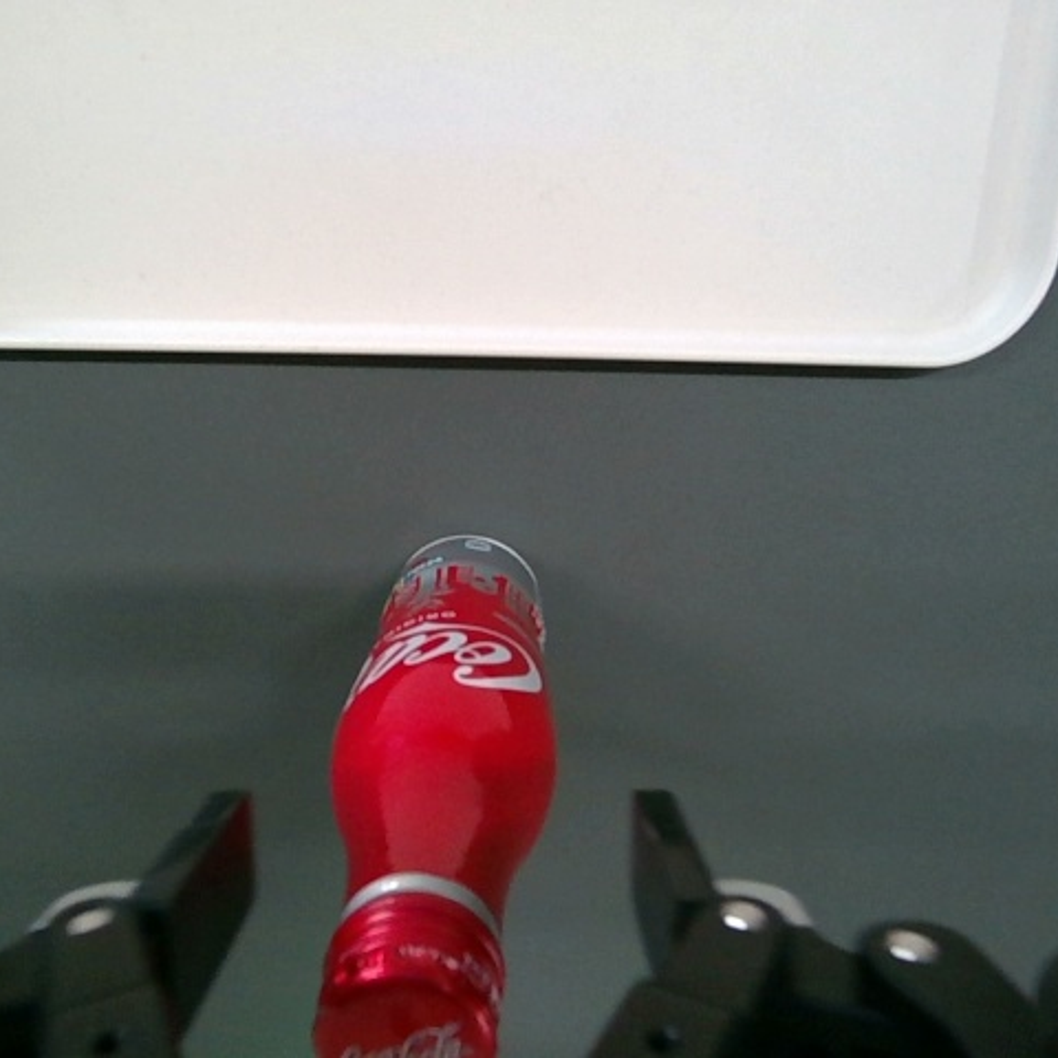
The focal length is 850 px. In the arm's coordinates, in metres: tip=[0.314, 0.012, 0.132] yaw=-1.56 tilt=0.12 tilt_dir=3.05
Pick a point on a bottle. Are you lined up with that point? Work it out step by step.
Bottle: pixel (441, 827)
Spot straight below the gripper: (430, 822)
Offset right in the image ≈ 0.003 m
Offset up in the image ≈ 0.004 m
Image right, in the arm's axes = (cos(yaw), sin(yaw)) = (cos(-1.56), sin(-1.56)) = (0.011, -1.000)
Image up, in the arm's axes = (-sin(yaw), cos(yaw)) = (1.000, 0.011)
Move = offset right × image right + offset up × image up = 0.003 × (0.011, -1.000) + 0.004 × (1.000, 0.011) = (0.004, -0.003) m
Target = tip + move = (0.314, 0.012) + (0.004, -0.003) = (0.318, 0.009) m
Distance to move = √(0.004² + (-0.003)²) = 0.005 m
Lined up (within 0.02 m)? 0.005 < 0.02, so yes
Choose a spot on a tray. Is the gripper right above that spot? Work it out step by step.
Tray: pixel (433, 340)
Spot straight below the gripper: (430, 822)
Offset right in the image ≈ -0.007 m
Offset up in the image ≈ 0.082 m
Image right, in the arm's axes = (cos(yaw), sin(yaw)) = (cos(-1.56), sin(-1.56)) = (0.011, -1.000)
Image up, in the arm's axes = (-sin(yaw), cos(yaw)) = (1.000, 0.011)
Move = offset right × image right + offset up × image up = -0.007 × (0.011, -1.000) + 0.082 × (1.000, 0.011) = (0.082, 0.008) m
Target = tip + move = (0.314, 0.012) + (0.082, 0.008) = (0.396, 0.020) m
Distance to move = √(0.082² + 0.008²) = 0.082 m
Lined up (within 0.02 m)? 0.082 ≥ 0.02, so no
